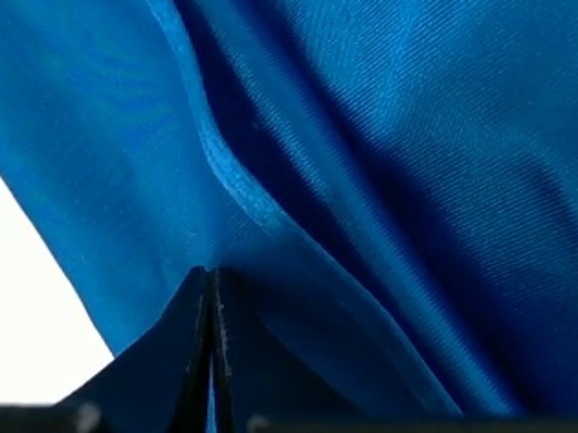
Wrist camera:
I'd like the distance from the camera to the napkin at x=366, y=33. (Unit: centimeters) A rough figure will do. 12
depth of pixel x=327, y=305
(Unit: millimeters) 132
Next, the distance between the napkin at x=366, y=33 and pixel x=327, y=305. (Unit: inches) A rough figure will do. 2
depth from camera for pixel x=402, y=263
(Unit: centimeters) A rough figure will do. 12
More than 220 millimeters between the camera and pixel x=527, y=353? No
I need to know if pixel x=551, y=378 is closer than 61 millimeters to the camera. No
